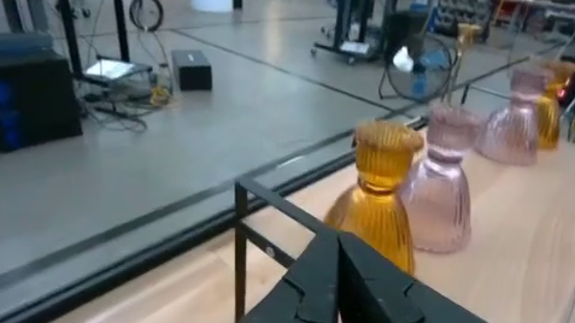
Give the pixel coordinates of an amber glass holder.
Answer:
[377, 195]

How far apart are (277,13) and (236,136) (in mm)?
3365

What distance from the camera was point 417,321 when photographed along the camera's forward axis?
0.191ft

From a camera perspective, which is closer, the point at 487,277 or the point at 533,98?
the point at 487,277

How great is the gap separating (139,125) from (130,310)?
2608 millimetres

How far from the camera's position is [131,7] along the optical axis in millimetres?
3314

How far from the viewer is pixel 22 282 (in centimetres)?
151.9

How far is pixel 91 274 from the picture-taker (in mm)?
397

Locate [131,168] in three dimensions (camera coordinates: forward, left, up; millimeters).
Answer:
(2304, 903, -40)

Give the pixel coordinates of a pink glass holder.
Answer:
(446, 198)

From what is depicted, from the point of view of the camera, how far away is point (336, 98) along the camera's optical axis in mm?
3313

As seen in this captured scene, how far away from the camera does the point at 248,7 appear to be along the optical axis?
5669 mm

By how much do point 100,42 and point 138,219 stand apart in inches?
108.90

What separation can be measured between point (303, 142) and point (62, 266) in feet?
5.08

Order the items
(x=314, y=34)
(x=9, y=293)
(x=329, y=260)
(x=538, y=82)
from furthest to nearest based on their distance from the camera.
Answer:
(x=314, y=34) → (x=9, y=293) → (x=538, y=82) → (x=329, y=260)

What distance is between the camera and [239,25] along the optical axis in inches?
202.15

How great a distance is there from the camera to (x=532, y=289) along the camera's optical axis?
0.21 metres

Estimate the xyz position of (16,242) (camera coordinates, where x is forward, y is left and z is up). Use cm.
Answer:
(172.0, 118.5, -35.7)

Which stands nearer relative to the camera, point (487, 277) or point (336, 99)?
point (487, 277)
